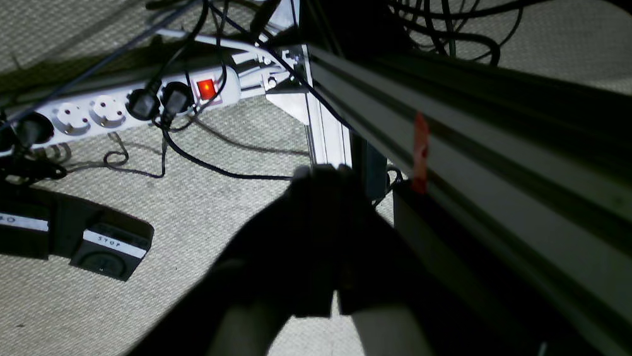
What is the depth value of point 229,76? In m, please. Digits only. 0.51
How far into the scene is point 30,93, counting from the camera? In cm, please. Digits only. 49
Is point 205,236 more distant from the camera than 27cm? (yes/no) yes
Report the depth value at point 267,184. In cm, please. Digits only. 63
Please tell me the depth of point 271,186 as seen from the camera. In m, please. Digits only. 0.64
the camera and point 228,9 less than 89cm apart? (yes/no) yes
